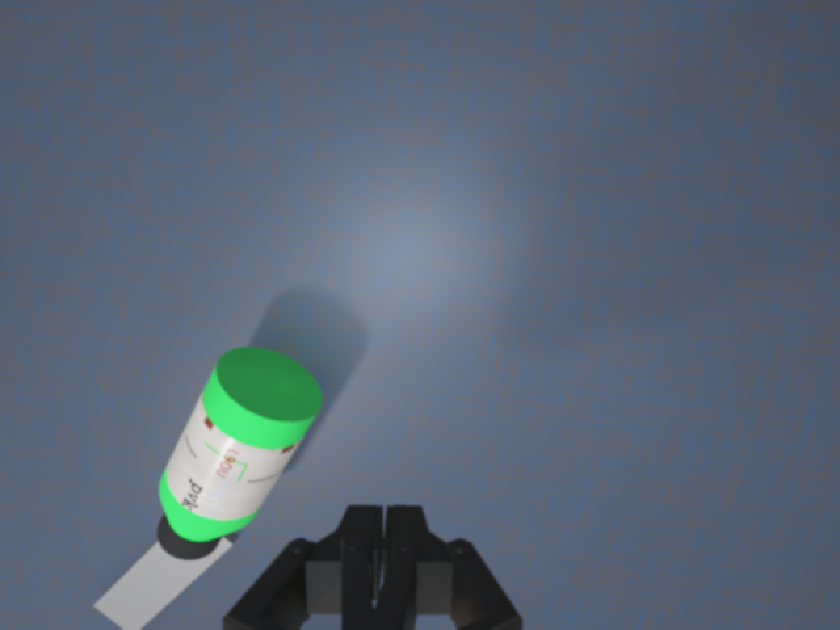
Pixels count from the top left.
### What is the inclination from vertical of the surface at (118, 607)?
90 deg

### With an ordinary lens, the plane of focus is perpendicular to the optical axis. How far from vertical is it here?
70 deg

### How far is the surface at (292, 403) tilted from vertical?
0 deg

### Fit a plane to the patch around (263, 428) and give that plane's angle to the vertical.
66 deg

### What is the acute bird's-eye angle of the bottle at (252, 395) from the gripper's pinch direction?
60 deg

